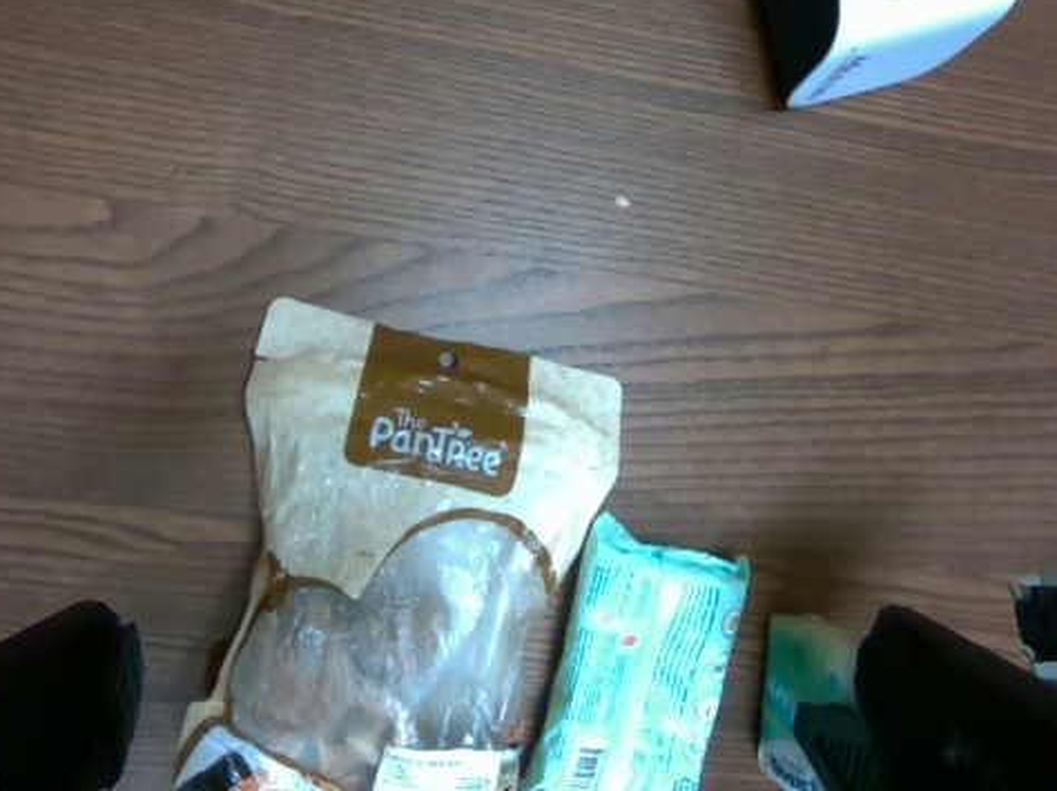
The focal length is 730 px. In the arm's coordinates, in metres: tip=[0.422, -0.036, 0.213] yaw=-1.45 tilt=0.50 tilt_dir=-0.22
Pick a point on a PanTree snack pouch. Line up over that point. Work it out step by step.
PanTree snack pouch: at (440, 444)
Where the gripper would land: (382, 483)
Gap right in the image ≈ 0.023 m
Gap up in the image ≈ 0.014 m
Image right, in the arm's axes = (cos(yaw), sin(yaw)) = (cos(-1.45), sin(-1.45)) = (0.121, -0.993)
Image up, in the arm's axes = (-sin(yaw), cos(yaw)) = (0.993, 0.121)
Move = gap right · image right + gap up · image up = 0.023 · (0.121, -0.993) + 0.014 · (0.993, 0.121) = (0.017, -0.021) m
New position = tip + move = (0.422, -0.036) + (0.017, -0.021) = (0.439, -0.057) m
Length of the move = √(0.017² + (-0.021)²) = 0.027 m
Lined up to begin with (within 0.02 m)? 0.027 ≥ 0.02, so no
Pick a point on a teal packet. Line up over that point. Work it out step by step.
Teal packet: at (638, 682)
Where the gripper would land: (382, 483)
Gap right in the image ≈ 0.110 m
Gap up in the image ≈ -0.087 m
Image right, in the arm's axes = (cos(yaw), sin(yaw)) = (cos(-1.45), sin(-1.45)) = (0.121, -0.993)
Image up, in the arm's axes = (-sin(yaw), cos(yaw)) = (0.993, 0.121)
Move = gap right · image right + gap up · image up = 0.110 · (0.121, -0.993) + (-0.087) · (0.993, 0.121) = (-0.073, -0.120) m
New position = tip + move = (0.422, -0.036) + (-0.073, -0.120) = (0.349, -0.156) m
Length of the move = √((-0.073)² + (-0.120)²) = 0.140 m
Lined up to begin with (within 0.02 m)? 0.140 ≥ 0.02, so no
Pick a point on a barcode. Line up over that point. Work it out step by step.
Barcode: at (589, 754)
Where the gripper would land: (382, 483)
Gap right in the image ≈ 0.089 m
Gap up in the image ≈ -0.116 m
Image right, in the arm's axes = (cos(yaw), sin(yaw)) = (cos(-1.45), sin(-1.45)) = (0.121, -0.993)
Image up, in the arm's axes = (-sin(yaw), cos(yaw)) = (0.993, 0.121)
Move = gap right · image right + gap up · image up = 0.089 · (0.121, -0.993) + (-0.116) · (0.993, 0.121) = (-0.104, -0.102) m
New position = tip + move = (0.422, -0.036) + (-0.104, -0.102) = (0.318, -0.138) m
Length of the move = √((-0.104)² + (-0.102)²) = 0.146 m
Lined up to begin with (within 0.02 m)? 0.146 ≥ 0.02, so no
